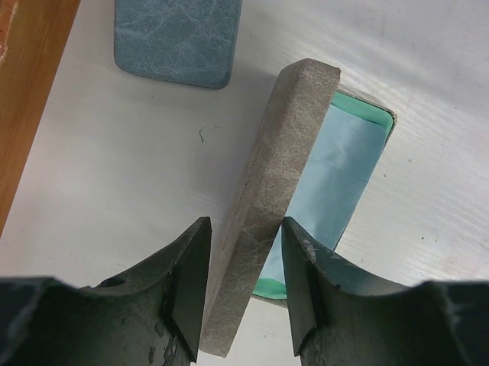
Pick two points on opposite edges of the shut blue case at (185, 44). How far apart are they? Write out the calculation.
True size ≈ 6.6 cm
Edge pixels: (114, 44), (235, 44)
Apparent size = 235 - 114 = 121 px
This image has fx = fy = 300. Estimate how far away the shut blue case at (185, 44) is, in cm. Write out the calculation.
Distance from the camera = focal length · true size / apparent size = 300 · 6.6 / 121 = 16.4 cm
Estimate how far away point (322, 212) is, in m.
0.222
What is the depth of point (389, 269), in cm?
24.0
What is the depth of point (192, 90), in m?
0.199
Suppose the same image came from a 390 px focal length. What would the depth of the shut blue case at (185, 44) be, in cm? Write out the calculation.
Distance from the camera = focal length · true size / apparent size = 390 · 6.6 / 121 = 21.3 cm
